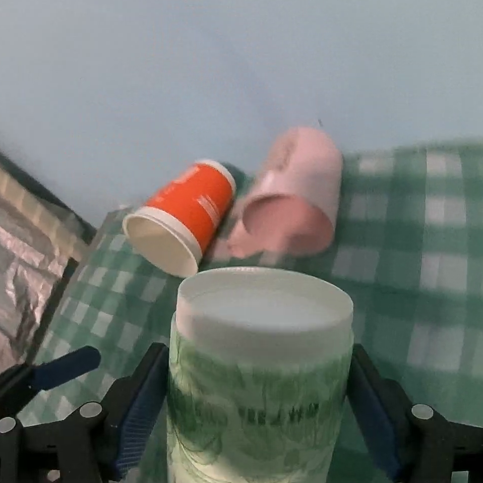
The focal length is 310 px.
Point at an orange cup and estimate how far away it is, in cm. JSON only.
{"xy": [173, 227], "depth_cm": 26.4}
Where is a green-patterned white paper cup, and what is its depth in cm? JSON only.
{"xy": [260, 343], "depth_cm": 8.2}
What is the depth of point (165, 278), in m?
0.333
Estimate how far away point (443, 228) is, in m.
0.212
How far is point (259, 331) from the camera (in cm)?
8.3
